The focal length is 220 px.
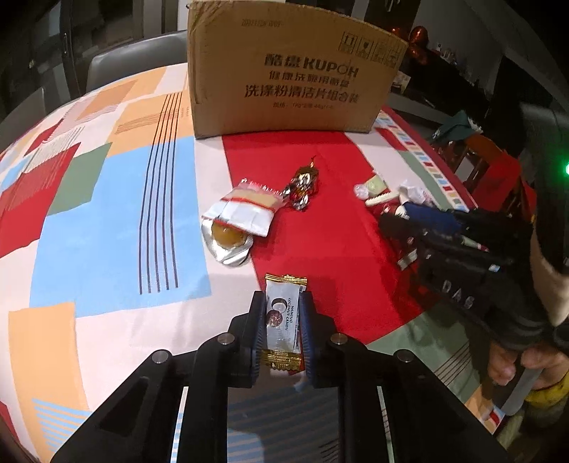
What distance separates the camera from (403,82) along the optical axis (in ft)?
5.596

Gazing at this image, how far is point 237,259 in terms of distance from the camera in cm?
13.8

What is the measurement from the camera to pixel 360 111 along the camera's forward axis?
8.95 inches

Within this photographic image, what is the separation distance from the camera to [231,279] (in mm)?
135

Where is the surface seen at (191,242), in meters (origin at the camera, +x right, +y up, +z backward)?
(-0.063, 0.000, -0.144)

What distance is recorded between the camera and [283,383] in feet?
0.350

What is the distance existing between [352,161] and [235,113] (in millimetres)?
135

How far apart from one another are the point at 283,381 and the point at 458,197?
0.325m

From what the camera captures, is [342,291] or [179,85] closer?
[342,291]

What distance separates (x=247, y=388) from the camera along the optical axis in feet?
0.213

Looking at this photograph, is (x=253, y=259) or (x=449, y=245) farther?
(x=253, y=259)

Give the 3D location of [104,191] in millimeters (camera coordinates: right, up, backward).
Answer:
(-172, 49, -155)

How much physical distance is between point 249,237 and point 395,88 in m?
2.667

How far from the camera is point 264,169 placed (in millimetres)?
193

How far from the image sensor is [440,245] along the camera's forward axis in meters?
0.098

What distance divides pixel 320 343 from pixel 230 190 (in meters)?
0.139

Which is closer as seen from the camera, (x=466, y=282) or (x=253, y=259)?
(x=466, y=282)
